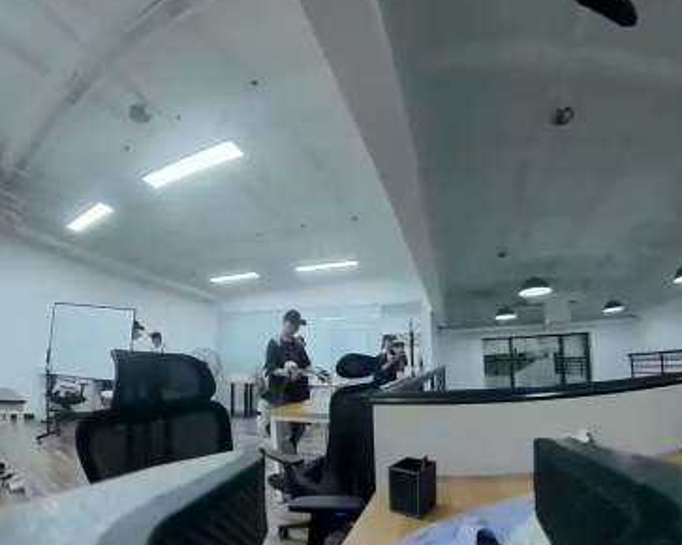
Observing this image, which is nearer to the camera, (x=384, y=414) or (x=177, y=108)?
(x=384, y=414)

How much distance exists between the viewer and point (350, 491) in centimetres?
112.6

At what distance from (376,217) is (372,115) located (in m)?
3.749

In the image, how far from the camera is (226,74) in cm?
250.8

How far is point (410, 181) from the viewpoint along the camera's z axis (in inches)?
64.26

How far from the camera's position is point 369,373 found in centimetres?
140.0

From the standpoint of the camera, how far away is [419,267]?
3.064 metres

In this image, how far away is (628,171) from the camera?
8.612 ft

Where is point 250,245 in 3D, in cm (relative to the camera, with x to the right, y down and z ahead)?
(-187.8, -58.1, 599.0)

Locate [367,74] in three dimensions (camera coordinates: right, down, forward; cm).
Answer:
(7.0, -75.5, 98.7)

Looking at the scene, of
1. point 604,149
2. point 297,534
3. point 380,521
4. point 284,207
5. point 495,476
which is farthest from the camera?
point 284,207

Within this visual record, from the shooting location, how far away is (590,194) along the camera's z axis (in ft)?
10.644

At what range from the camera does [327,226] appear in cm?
525.2

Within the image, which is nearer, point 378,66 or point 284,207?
point 378,66

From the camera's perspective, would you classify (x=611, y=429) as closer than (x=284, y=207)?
Yes

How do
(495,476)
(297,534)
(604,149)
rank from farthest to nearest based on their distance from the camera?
(604,149), (297,534), (495,476)

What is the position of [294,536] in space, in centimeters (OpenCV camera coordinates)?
(-38.4, 163.1, 136.4)

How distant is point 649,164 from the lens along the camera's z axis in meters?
2.364

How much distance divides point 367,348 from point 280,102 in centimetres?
426.6

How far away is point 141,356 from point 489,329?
7.006 m

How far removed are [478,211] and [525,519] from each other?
4.475 meters

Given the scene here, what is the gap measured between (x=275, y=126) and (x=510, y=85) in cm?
249.1

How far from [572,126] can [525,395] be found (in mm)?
3292
